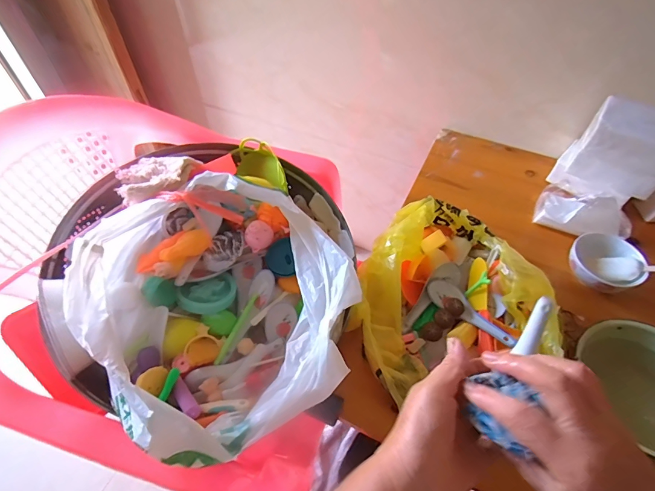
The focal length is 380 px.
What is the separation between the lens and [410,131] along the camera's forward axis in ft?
3.111

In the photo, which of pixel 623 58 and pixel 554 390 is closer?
pixel 554 390

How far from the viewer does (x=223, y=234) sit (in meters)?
0.498

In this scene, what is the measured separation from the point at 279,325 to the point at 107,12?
970 millimetres

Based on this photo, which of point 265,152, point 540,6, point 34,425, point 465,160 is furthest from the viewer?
point 465,160

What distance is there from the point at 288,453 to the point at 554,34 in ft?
2.685

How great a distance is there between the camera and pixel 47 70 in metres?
1.035

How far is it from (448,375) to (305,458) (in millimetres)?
381

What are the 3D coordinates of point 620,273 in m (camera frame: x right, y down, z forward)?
(0.453, 0.044, 0.597)

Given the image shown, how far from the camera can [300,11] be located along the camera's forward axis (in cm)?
86.9

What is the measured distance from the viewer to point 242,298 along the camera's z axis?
19.84 inches

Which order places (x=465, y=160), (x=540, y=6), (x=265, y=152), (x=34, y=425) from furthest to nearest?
(x=465, y=160) > (x=540, y=6) > (x=265, y=152) > (x=34, y=425)

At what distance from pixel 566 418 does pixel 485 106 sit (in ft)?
2.345

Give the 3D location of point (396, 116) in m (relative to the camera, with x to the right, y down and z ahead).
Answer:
(0.168, -0.315, 0.945)

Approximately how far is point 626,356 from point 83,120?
85.1cm

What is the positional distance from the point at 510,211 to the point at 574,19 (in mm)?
319

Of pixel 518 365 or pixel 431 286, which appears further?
pixel 431 286

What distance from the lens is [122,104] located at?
0.642 m

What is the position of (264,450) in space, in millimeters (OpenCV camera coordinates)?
(-97, 311, 571)

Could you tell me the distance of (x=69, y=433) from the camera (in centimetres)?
42.3

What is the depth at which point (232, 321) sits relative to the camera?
1.577ft

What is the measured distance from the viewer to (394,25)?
2.631 feet
